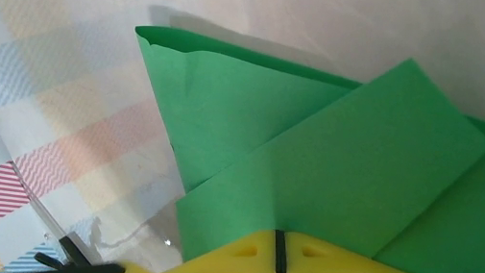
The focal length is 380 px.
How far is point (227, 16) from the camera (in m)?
0.073
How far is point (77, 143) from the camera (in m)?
0.207
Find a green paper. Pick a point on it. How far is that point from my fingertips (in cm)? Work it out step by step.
Where the fingertips would meet: pixel (282, 250), depth ≈ 9.3 cm
Green paper: pixel (349, 176), depth ≈ 6.7 cm
Forward = object depth − fingertip depth = 6.7 − 9.3 = -2.6 cm
Right of the fingertips ≈ 1.1 cm
Down from the fingertips ≈ -2.3 cm
Total distance = √(forward² + right² + down²) = √((-2.6)² + 1.1² + (-2.3)²) = 3.6 cm
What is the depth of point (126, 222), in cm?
20.6
